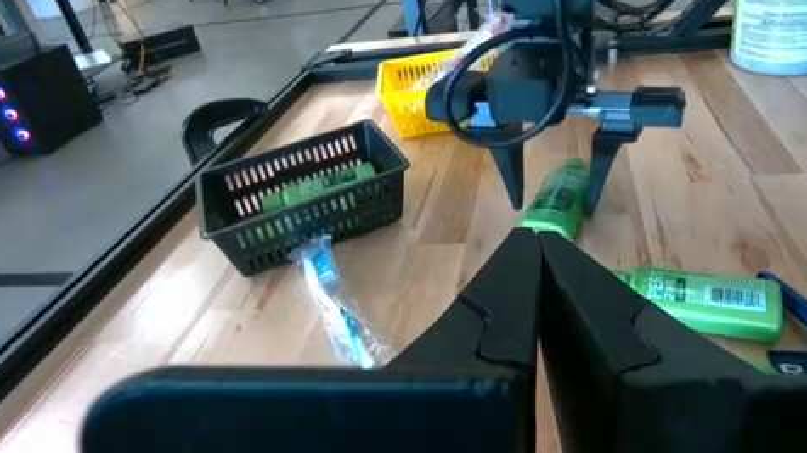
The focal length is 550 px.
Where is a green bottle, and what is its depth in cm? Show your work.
Position in the image: (554, 214)
Edge pixels: (540, 189), (583, 208)
Span in the image = sqrt((583 - 540)**2 + (208 - 189)**2) = 47 px
Physical span ~ 3.6 cm
Depth = focal length * physical span / span in the image = 550 * 3.6 / 47 = 42.1 cm
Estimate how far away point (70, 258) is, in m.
2.053
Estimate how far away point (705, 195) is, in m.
0.430
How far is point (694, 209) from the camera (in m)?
0.417
